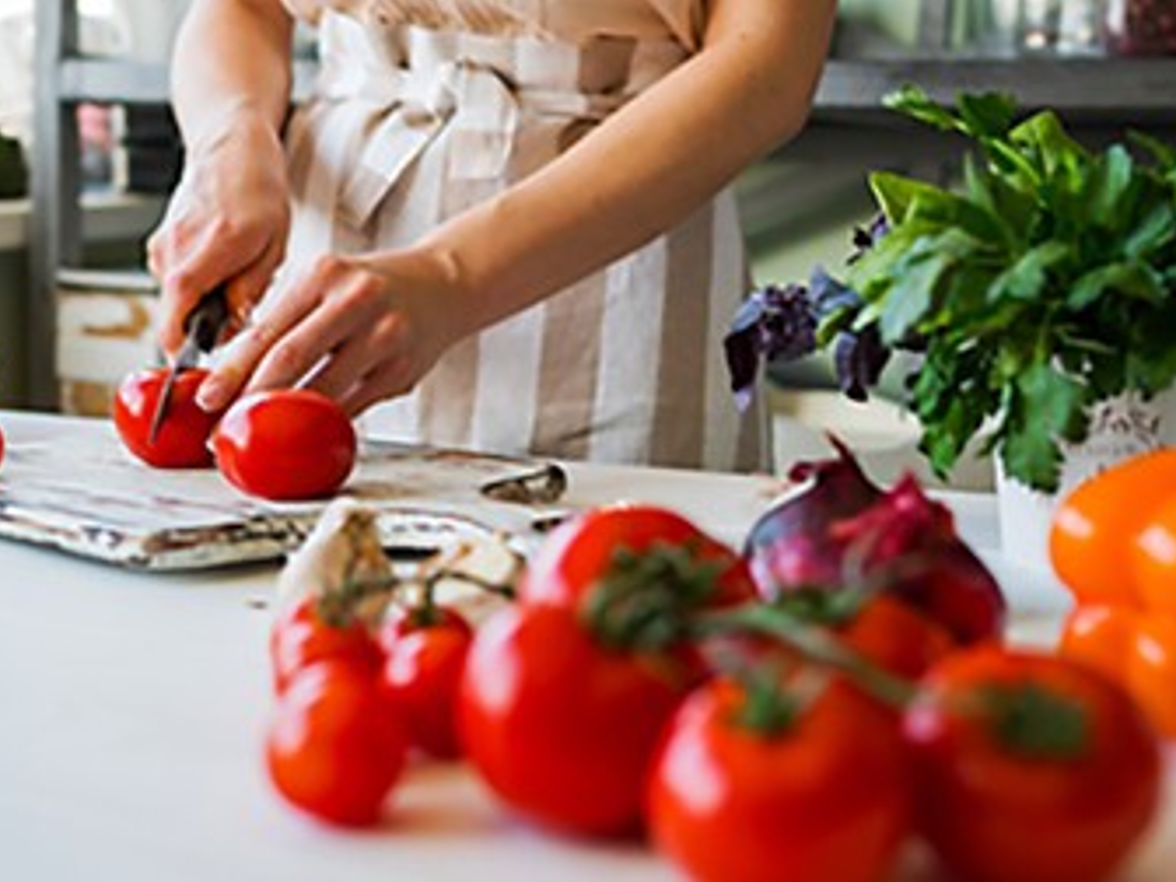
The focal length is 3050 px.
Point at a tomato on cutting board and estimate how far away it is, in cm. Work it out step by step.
Pixel: (285, 446)
Edges: (215, 442), (355, 446)
Size in pixels = √((355 - 215)² + (446 - 442)²) = 140 px
Physical size ≈ 6.4 cm
Distance from the camera = focal length × physical size / size in pixels = 3050 × 6.4 / 140 = 139.4 cm
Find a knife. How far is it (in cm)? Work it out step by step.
Pixel: (190, 348)
Edges: (152, 442), (222, 288)
Size in pixels = √((222 - 152)² + (442 - 288)²) = 169 px
Physical size ≈ 8.7 cm
Distance from the camera = focal length × physical size / size in pixels = 3050 × 8.7 / 169 = 157.0 cm
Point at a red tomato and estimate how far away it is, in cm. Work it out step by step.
Pixel: (561, 719)
Edges: (488, 621), (638, 824)
Size in pixels = √((638 - 488)² + (824 - 621)²) = 252 px
Physical size ≈ 8.0 cm
Distance from the camera = focal length × physical size / size in pixels = 3050 × 8.0 / 252 = 96.8 cm
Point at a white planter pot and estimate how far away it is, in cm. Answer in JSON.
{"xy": [1083, 463], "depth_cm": 129.6}
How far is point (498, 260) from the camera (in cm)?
150.2
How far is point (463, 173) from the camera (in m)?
1.71
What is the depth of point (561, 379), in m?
1.69
